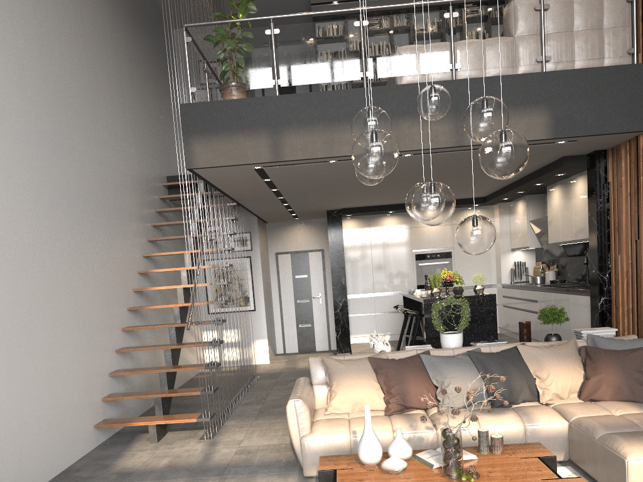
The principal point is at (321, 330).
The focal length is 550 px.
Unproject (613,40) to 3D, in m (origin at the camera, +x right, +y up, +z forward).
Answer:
(2.69, 2.67, 5.06)

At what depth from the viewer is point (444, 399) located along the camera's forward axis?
14.7ft

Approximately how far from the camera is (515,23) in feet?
16.6

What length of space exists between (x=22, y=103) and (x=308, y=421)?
11.8 ft

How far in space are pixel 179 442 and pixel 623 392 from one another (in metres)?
3.99

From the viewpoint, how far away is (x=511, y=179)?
755cm

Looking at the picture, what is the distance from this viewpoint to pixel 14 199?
4.42 meters

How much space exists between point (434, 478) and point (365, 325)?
7.01 meters

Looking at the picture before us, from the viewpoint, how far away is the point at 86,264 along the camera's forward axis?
5621 millimetres

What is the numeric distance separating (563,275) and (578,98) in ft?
12.7

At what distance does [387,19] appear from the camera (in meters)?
5.10

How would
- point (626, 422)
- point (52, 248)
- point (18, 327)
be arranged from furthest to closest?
1. point (52, 248)
2. point (18, 327)
3. point (626, 422)

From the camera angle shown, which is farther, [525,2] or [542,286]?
[542,286]

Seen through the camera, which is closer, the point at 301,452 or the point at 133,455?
the point at 301,452

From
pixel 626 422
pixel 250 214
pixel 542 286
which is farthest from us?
pixel 250 214

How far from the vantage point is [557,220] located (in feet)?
24.5

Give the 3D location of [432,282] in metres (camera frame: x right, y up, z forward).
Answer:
(1.41, 0.61, 6.98)

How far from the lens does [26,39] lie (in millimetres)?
4769

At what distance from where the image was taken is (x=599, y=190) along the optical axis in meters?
5.89

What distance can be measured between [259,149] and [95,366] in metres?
2.75

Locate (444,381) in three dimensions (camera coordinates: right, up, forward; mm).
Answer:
(1019, -420, 4540)

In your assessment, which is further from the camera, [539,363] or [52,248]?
[52,248]

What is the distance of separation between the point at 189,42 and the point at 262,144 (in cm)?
118
